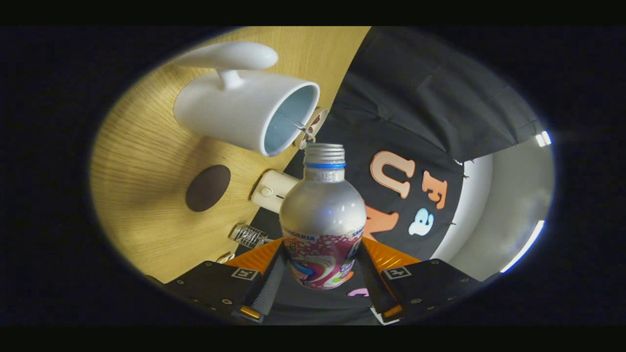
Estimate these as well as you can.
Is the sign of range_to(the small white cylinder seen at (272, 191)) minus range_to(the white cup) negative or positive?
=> positive
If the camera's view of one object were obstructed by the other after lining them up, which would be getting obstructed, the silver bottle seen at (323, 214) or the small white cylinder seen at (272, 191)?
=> the small white cylinder
